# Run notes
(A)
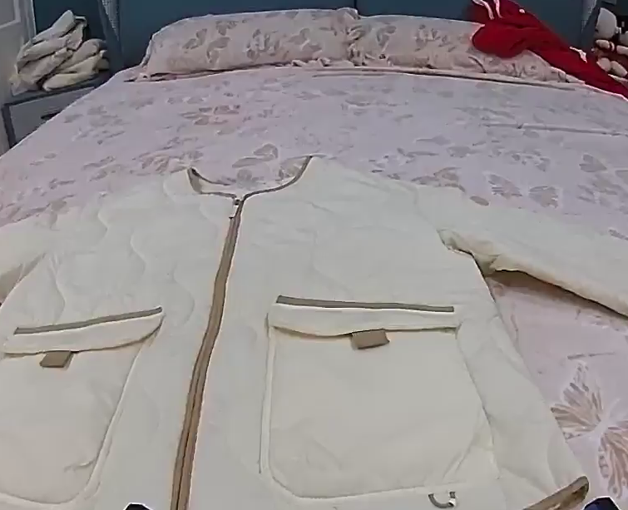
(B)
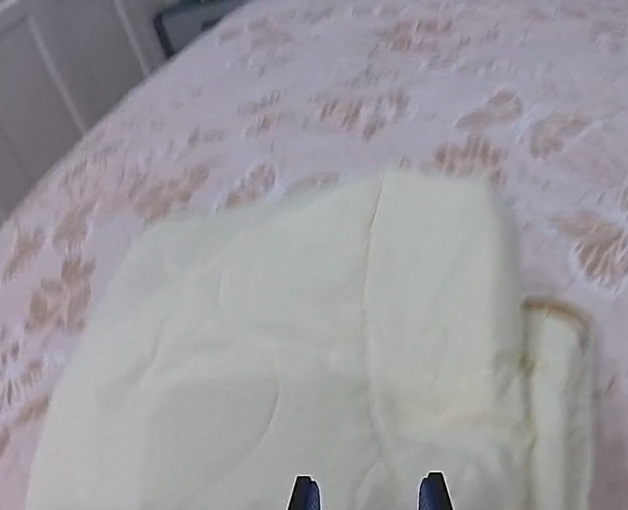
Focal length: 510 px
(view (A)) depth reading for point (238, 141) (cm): 92.3
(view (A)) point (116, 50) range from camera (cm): 183.2
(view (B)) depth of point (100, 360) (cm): 24.4
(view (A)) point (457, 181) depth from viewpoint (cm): 75.7
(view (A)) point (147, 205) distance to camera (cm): 64.1
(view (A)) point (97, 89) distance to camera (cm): 149.9
